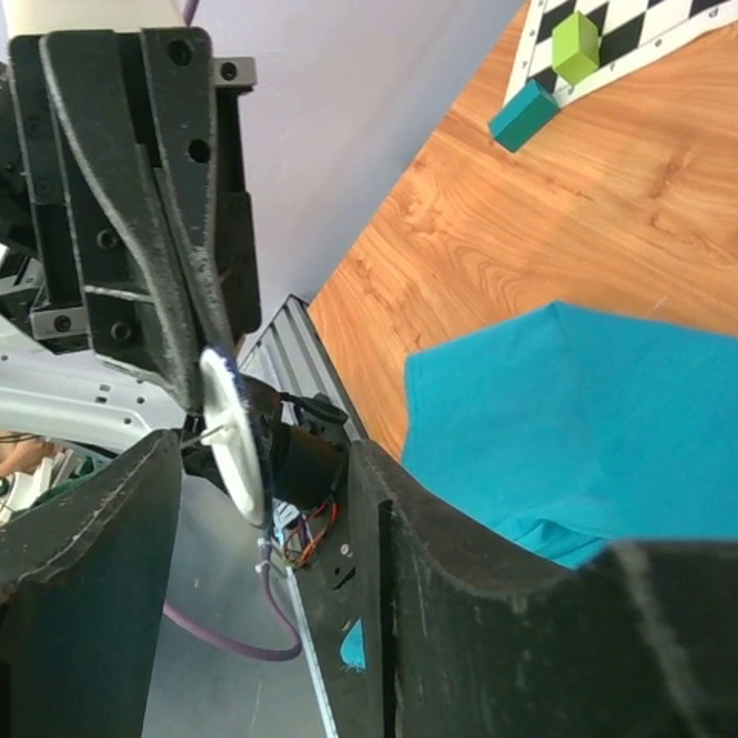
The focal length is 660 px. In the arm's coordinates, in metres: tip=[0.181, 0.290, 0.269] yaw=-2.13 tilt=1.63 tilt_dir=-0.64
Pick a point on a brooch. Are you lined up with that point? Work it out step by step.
Brooch: pixel (234, 438)
Spot straight below the gripper: (262, 445)
Offset right in the picture ≈ -0.005 m
Offset up in the picture ≈ 0.002 m
Picture right, in the arm's axes = (cos(yaw), sin(yaw)) = (cos(-2.13), sin(-2.13)) = (-0.531, -0.848)
Picture up, in the arm's axes = (-sin(yaw), cos(yaw)) = (0.848, -0.531)
Move = offset right × picture right + offset up × picture up = -0.005 × (-0.531, -0.848) + 0.002 × (0.848, -0.531) = (0.004, 0.003) m
Goal = tip + move = (0.181, 0.290) + (0.004, 0.003) = (0.185, 0.293) m
Distance to move = √(0.004² + 0.003²) = 0.005 m
Lined up (within 0.02 m)? 0.005 < 0.02, so yes
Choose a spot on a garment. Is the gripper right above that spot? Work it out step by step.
Garment: pixel (689, 414)
Spot straight below the gripper: (262, 445)
Offset right in the picture ≈ 0.023 m
Offset up in the picture ≈ 0.111 m
Picture right, in the arm's axes = (cos(yaw), sin(yaw)) = (cos(-2.13), sin(-2.13)) = (-0.531, -0.848)
Picture up, in the arm's axes = (-sin(yaw), cos(yaw)) = (0.848, -0.531)
Move = offset right × picture right + offset up × picture up = 0.023 × (-0.531, -0.848) + 0.111 × (0.848, -0.531) = (0.082, -0.078) m
Goal = tip + move = (0.181, 0.290) + (0.082, -0.078) = (0.263, 0.212) m
Distance to move = √(0.082² + (-0.078)²) = 0.113 m
Lined up (within 0.02 m)? 0.113 ≥ 0.02, so no
